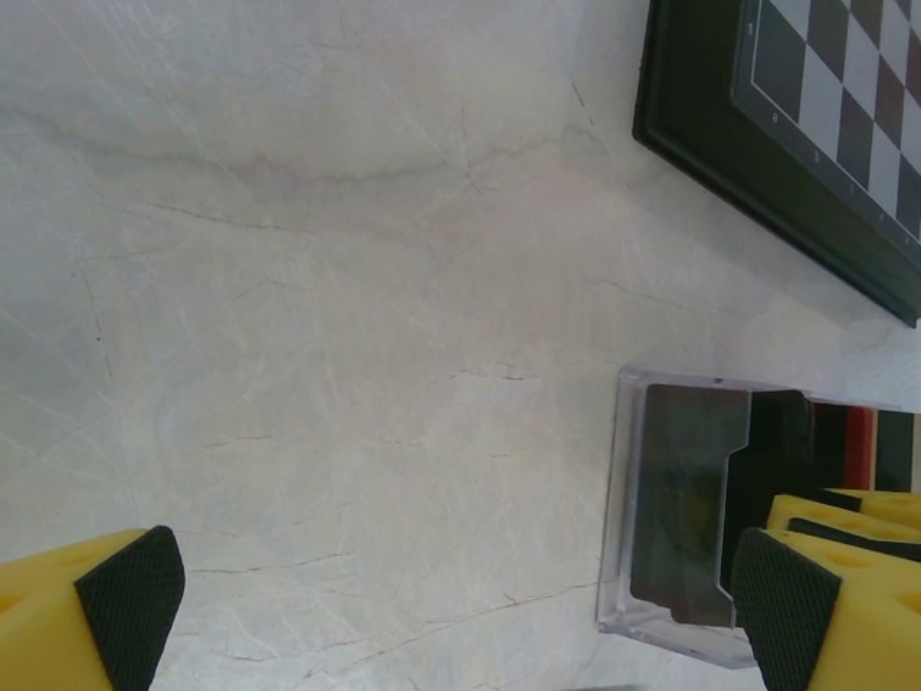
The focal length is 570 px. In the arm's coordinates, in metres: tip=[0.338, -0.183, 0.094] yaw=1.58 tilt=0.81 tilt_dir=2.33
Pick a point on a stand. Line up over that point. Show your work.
Stand: at (691, 503)
Going straight down, the gripper lands at: (284, 490)
Error right in the image ≈ 0.154 m
Error up in the image ≈ -0.019 m
Image right, in the arm's axes = (cos(yaw), sin(yaw)) = (cos(1.58), sin(1.58)) = (-0.009, 1.000)
Image up, in the arm's axes = (-sin(yaw), cos(yaw)) = (-1.000, -0.009)
Move = error right × image right + error up × image up = 0.154 × (-0.009, 1.000) + (-0.019) × (-1.000, -0.009) = (0.018, 0.154) m
Goal = tip + move = (0.338, -0.183) + (0.018, 0.154) = (0.356, -0.029) m
Distance to move = √(0.018² + 0.154²) = 0.155 m
Lined up before the move (within 0.02 m)? 0.155 ≥ 0.02, so no
